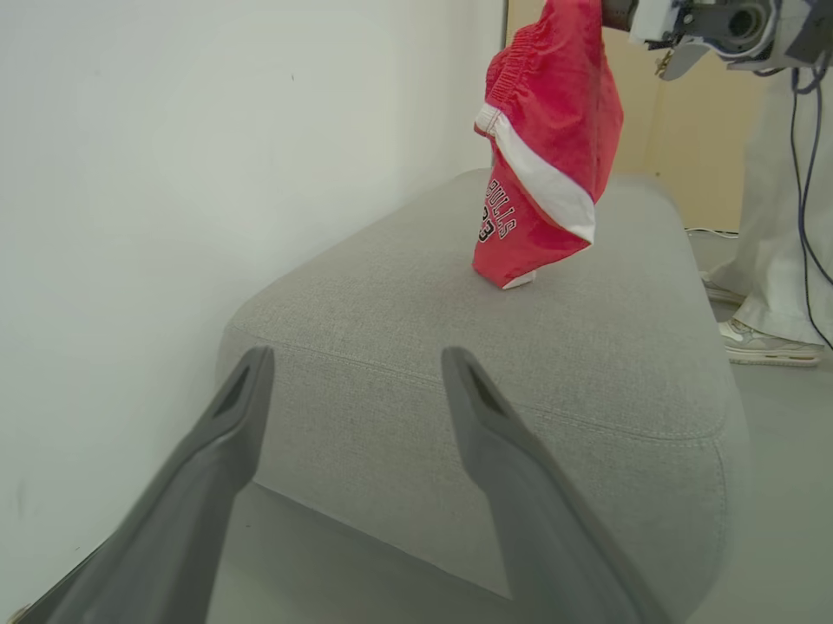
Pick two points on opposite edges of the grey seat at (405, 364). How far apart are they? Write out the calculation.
True span ≈ 47.9 cm
Opposite edges: (222, 341), (741, 408)
Span in the image = √((741 − 222)² + (408 − 341)²) = 523 px
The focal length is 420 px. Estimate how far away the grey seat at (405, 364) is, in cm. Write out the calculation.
Distance = focal length × true span / span in the image = 420 × 47.9 / 523 = 38.5 cm
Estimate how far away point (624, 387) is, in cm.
32.1
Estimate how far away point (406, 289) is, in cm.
45.7
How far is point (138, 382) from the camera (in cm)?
53.6
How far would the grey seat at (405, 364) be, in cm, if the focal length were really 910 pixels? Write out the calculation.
Distance = focal length × true span / span in the image = 910 × 47.9 / 523 = 83.3 cm
